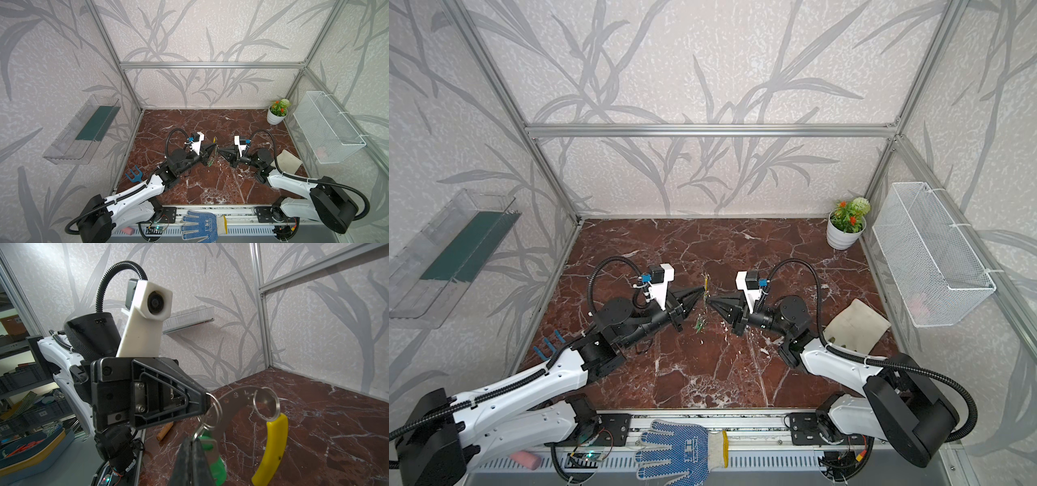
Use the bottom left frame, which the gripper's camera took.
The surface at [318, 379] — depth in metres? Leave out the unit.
0.544
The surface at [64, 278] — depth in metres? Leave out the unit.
0.559
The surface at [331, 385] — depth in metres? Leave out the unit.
0.490
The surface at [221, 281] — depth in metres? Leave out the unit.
0.685
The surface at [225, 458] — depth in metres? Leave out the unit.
0.363
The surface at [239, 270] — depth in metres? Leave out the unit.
0.690
